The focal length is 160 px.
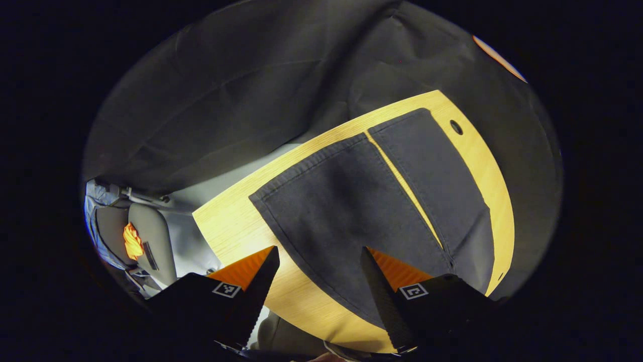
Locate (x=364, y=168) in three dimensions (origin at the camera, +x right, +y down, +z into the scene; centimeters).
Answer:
(6.5, -2.9, 23.4)

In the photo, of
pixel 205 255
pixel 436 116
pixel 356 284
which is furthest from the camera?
pixel 205 255

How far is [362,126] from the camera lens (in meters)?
0.256

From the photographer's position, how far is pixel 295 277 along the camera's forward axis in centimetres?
19.3

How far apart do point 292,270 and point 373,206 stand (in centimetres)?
15.7

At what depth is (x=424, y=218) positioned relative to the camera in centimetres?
22.2

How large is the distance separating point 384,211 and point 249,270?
195mm

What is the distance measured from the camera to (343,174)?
0.231m

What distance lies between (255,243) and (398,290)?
0.195 metres

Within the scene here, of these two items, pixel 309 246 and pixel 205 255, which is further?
pixel 205 255

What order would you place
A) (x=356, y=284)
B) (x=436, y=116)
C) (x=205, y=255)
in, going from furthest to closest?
(x=205, y=255), (x=436, y=116), (x=356, y=284)

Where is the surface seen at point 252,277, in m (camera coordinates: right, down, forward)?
(-0.045, 0.069, 0.082)

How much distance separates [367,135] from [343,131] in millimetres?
41

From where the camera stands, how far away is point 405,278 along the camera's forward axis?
0.078 metres

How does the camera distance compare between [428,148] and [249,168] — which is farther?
[249,168]

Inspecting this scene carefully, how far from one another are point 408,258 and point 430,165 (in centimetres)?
19.0

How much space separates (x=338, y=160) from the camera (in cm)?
23.4

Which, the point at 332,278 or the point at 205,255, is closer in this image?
the point at 332,278

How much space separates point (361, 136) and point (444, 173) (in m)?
0.188

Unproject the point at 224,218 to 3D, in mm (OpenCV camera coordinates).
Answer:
(-145, 57, 204)

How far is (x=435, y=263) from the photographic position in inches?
7.78

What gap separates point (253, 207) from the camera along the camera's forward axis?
0.695 ft

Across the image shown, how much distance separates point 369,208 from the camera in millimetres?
221
